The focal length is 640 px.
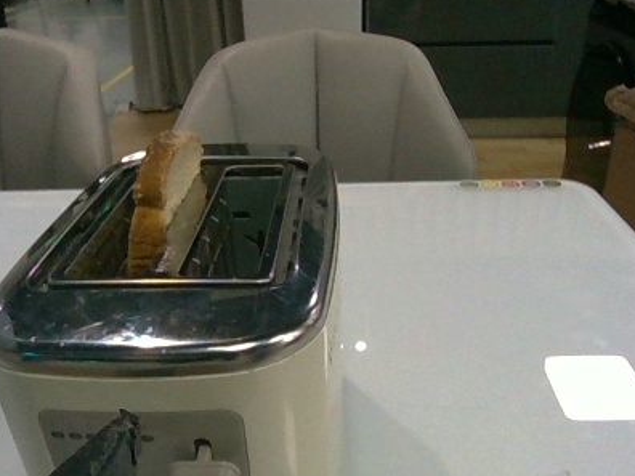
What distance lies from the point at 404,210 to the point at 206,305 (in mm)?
556

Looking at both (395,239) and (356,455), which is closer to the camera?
(356,455)

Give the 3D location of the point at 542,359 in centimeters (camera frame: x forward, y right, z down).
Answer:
(52.8, 18.9, 10.3)

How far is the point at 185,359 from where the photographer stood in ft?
0.785

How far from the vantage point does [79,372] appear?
24.1cm

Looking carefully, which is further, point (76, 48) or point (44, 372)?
point (76, 48)

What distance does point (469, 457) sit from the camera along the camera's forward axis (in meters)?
0.434

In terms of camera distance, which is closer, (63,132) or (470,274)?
(470,274)

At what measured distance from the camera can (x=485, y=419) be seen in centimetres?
46.7

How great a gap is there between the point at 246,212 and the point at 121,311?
179mm

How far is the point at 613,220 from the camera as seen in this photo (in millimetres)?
758

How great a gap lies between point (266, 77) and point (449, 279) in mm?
522

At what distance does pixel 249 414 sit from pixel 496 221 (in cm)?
57.1

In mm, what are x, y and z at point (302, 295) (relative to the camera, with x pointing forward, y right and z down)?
(268, -6, 25)

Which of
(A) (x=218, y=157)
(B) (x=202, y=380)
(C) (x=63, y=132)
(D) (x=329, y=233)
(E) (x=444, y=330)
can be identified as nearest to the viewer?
(B) (x=202, y=380)

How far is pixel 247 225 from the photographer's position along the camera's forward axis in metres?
0.431

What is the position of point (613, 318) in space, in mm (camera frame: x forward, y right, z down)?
(580, 273, 74)

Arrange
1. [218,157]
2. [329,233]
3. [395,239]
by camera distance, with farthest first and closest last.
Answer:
[395,239] → [218,157] → [329,233]

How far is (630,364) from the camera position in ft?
1.708

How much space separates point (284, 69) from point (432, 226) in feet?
1.364

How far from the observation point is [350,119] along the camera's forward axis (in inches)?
40.44

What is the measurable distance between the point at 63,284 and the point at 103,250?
52 millimetres

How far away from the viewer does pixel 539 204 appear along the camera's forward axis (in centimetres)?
80.3
